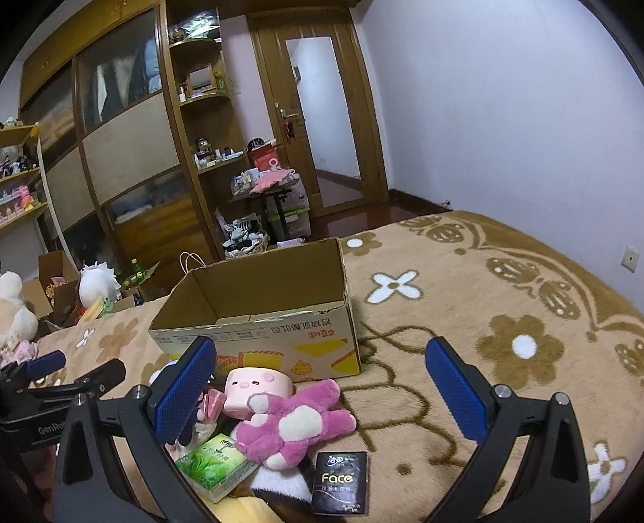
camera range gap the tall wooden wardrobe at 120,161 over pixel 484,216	432 millimetres
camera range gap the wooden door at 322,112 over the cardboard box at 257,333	1588 millimetres
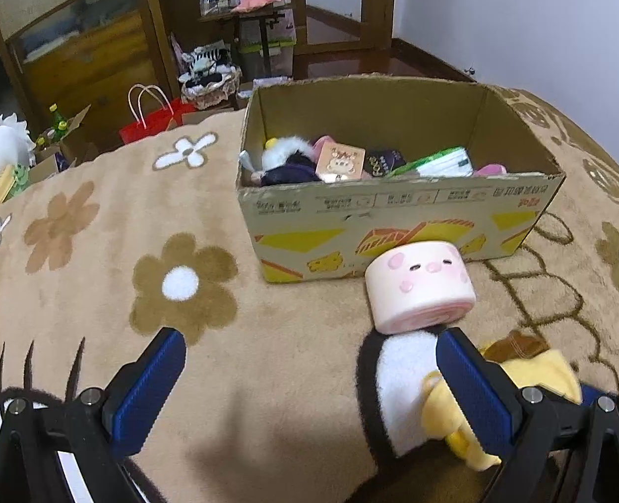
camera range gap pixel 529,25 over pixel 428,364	621 millimetres
